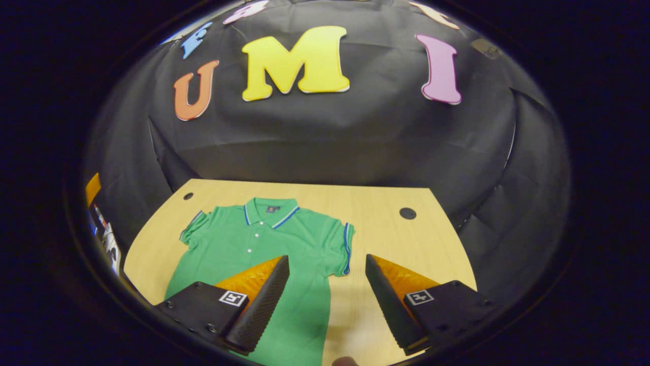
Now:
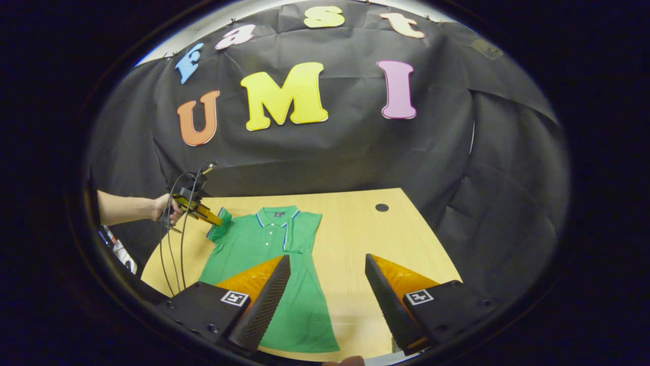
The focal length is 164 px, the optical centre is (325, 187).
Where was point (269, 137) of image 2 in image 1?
[270, 109]
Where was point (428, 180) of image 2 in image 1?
[460, 183]
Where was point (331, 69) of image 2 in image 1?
[356, 35]
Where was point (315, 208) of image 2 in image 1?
[321, 204]
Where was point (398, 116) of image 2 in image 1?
[440, 99]
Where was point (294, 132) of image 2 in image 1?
[302, 104]
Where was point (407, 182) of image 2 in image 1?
[437, 183]
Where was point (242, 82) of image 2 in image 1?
[244, 48]
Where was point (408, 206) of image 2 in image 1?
[435, 211]
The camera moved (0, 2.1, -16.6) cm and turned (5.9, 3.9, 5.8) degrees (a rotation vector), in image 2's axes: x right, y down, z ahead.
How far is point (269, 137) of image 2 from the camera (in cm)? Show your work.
In image 1: (270, 109)
Lens distortion: too large to triangulate
Depth by eye: about 62.5 cm
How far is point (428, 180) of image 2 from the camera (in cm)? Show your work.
In image 1: (460, 183)
Lens distortion: too large to triangulate
Depth by eye: about 70.0 cm
